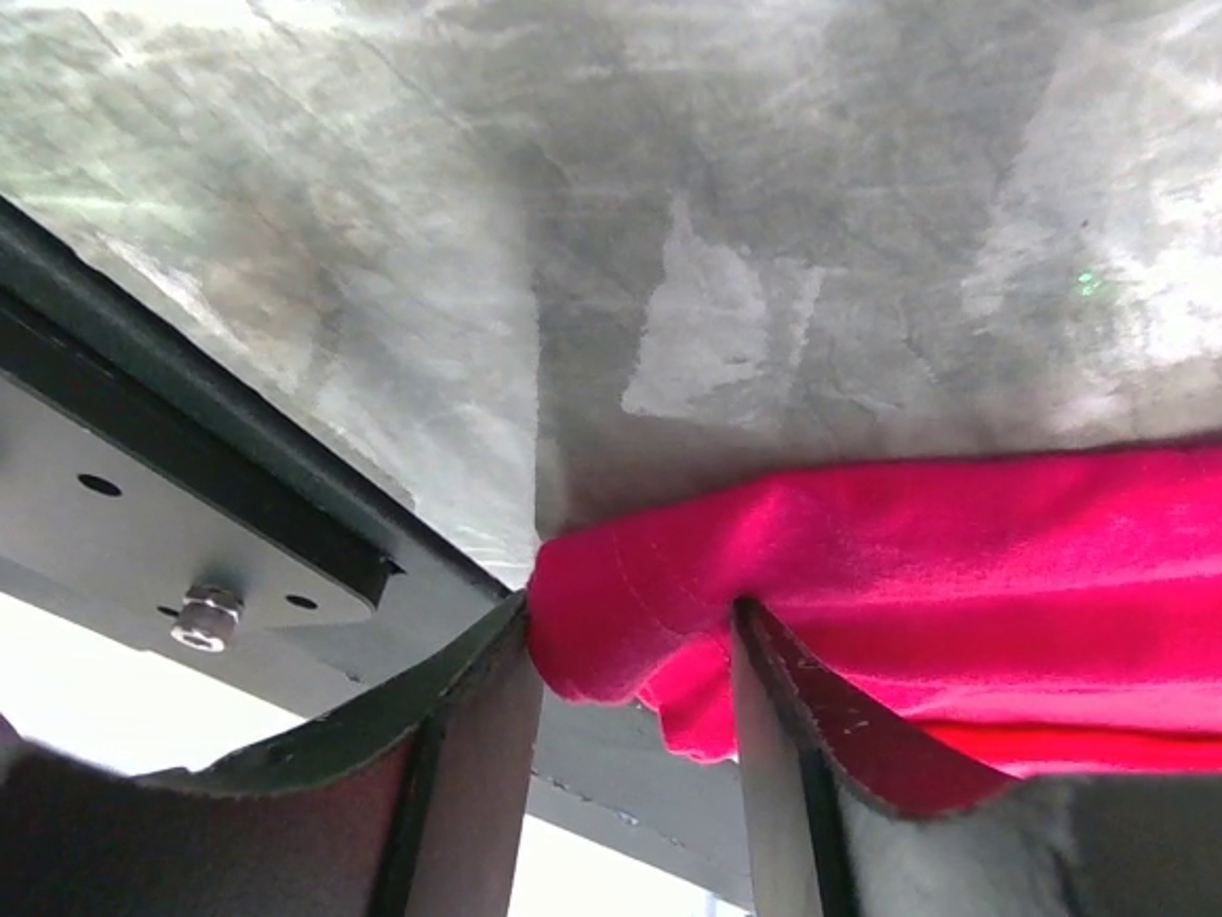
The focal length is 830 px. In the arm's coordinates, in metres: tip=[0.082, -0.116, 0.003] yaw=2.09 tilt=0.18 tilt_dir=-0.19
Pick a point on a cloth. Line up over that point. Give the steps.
Cloth: pixel (1126, 610)
Where the gripper would land: (638, 609)
Error right in the picture: about 0.076 m
Error up in the picture: about 0.024 m
Picture right, in the arm's axes = (cos(yaw), sin(yaw)) = (cos(2.09), sin(2.09)) = (-0.496, 0.868)
Picture up, in the arm's axes = (-sin(yaw), cos(yaw)) = (-0.868, -0.496)
Move = error right * picture right + error up * picture up = 0.076 * (-0.496, 0.868) + 0.024 * (-0.868, -0.496) = (-0.059, 0.054) m
Target = tip + move = (0.082, -0.116) + (-0.059, 0.054) = (0.023, -0.062) m
Length of the move = sqrt((-0.059)^2 + 0.054^2) = 0.080 m
Already lined up (within 0.02 m)? 0.080 >= 0.02, so no
